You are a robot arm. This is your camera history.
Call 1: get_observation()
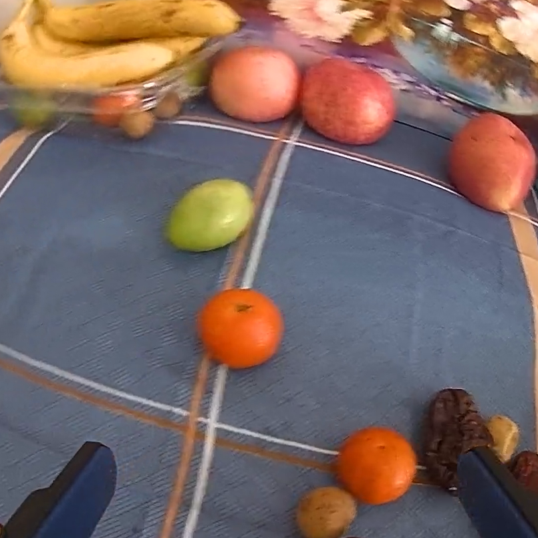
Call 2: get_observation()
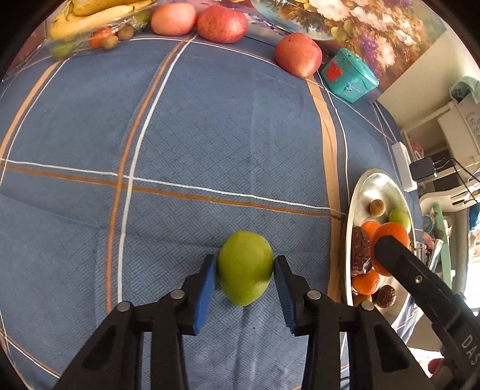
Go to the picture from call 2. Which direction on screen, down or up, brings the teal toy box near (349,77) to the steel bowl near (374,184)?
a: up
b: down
b
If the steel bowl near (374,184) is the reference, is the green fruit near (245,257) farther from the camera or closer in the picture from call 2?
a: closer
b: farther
a
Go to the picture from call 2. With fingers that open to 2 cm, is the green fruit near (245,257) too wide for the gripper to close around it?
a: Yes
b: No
a
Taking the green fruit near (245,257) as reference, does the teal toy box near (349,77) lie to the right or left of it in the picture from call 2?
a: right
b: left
a
